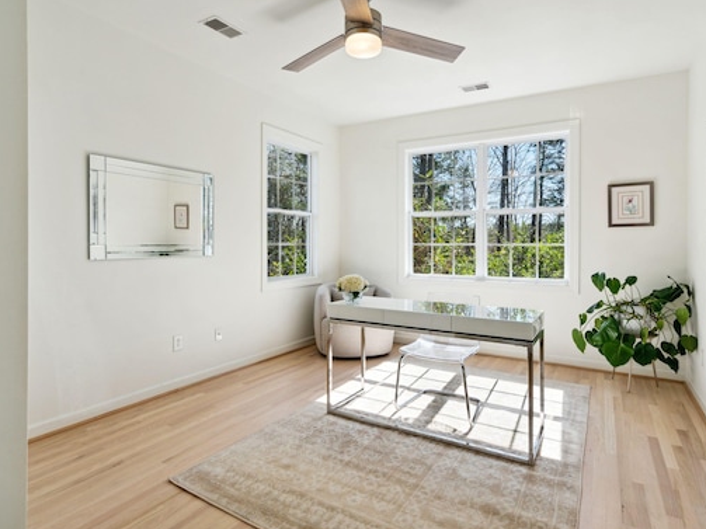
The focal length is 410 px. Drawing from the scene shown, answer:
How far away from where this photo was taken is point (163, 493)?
2077 mm

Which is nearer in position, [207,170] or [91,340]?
[91,340]

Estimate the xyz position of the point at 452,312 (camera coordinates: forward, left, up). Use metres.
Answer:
(2.52, -0.62, -0.29)

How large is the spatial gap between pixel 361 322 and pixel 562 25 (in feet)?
8.17

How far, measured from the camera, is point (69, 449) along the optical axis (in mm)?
2526

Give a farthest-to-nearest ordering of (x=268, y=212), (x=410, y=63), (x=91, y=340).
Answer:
(x=268, y=212) > (x=410, y=63) > (x=91, y=340)

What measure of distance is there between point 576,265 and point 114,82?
14.0ft

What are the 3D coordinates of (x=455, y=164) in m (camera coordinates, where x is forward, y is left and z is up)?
(4.77, -1.20, 1.16)

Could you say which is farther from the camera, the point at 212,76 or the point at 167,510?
the point at 212,76

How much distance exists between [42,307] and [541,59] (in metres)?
4.07

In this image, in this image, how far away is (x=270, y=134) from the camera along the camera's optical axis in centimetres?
435

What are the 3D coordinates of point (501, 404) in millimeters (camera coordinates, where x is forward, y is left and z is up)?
(3092, -1130, -1060)

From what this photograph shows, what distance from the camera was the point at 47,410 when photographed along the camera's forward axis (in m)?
2.71

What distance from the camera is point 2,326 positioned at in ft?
3.26

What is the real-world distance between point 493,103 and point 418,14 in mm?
1959

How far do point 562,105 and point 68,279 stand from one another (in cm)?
446

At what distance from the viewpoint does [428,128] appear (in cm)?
478

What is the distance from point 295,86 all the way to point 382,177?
1547mm

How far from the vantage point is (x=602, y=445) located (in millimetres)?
2468

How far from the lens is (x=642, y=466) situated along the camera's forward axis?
222 cm

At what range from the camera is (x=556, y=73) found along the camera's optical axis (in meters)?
3.61

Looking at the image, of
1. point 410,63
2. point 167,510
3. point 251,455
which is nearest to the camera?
point 167,510

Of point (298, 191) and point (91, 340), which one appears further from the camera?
point (298, 191)
